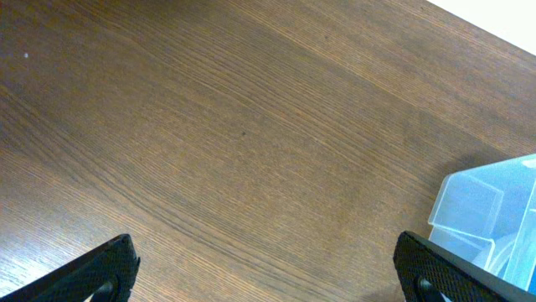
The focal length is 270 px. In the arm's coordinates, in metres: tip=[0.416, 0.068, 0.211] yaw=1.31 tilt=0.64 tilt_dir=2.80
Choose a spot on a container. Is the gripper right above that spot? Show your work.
Container: pixel (482, 216)
Where the gripper would land: (256, 215)
Error right in the picture ≈ 0.272 m
Error up in the picture ≈ -0.002 m
Picture right, in the arm's axes = (cos(yaw), sin(yaw)) = (cos(1.31), sin(1.31)) = (0.258, 0.966)
Picture up, in the arm's axes = (-sin(yaw), cos(yaw)) = (-0.966, 0.258)
Move = error right × picture right + error up × picture up = 0.272 × (0.258, 0.966) + (-0.002) × (-0.966, 0.258) = (0.072, 0.262) m
Goal = tip + move = (0.416, 0.068) + (0.072, 0.262) = (0.488, 0.330) m
Distance to move = √(0.072² + 0.262²) = 0.272 m
Lined up (within 0.02 m)? 0.272 ≥ 0.02, so no
